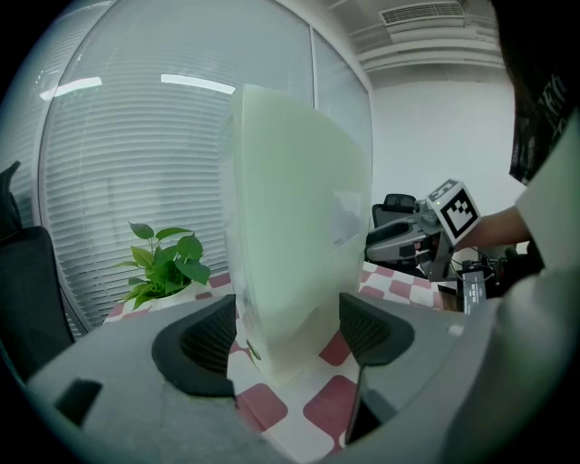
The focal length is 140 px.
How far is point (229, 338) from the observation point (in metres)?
0.066

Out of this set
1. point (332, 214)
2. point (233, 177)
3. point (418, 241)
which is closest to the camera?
point (233, 177)

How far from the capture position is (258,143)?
0.058 meters

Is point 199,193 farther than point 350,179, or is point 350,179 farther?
point 199,193

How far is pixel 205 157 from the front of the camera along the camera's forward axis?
36.4cm

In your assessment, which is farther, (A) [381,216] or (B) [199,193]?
(A) [381,216]

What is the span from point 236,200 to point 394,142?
1.935 metres

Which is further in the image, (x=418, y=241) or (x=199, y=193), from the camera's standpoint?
(x=199, y=193)

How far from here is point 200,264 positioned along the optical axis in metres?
0.239

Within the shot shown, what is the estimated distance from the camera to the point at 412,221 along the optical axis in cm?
20.5

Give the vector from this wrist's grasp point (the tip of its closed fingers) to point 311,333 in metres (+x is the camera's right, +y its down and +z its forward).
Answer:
(0.012, 0.052, 0.008)

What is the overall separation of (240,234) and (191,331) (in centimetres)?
4.8

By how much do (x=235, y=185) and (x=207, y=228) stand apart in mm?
441

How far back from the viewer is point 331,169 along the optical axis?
9.6 centimetres

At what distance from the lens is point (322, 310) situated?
120 mm

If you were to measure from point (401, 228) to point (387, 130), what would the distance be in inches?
70.24

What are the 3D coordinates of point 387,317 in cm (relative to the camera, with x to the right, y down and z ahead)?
(4.2, 3.8, 4.6)

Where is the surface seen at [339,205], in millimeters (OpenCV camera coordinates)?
(40, -20, 108)

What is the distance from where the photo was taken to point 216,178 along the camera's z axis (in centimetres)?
40.6

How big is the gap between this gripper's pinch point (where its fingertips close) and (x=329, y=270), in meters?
0.031

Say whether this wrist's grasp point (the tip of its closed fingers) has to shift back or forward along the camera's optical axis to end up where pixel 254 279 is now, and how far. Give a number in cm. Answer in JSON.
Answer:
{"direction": "back", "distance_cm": 3.9}

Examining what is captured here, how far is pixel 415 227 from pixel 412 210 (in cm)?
130.6

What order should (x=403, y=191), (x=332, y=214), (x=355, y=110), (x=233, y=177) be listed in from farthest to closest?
(x=403, y=191) > (x=355, y=110) > (x=332, y=214) > (x=233, y=177)

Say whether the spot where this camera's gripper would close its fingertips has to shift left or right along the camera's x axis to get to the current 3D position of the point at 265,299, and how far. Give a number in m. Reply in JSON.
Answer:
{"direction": "left", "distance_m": 0.024}

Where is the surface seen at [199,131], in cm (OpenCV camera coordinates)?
(-28.8, -31.1, 32.9)

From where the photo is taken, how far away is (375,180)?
1405mm
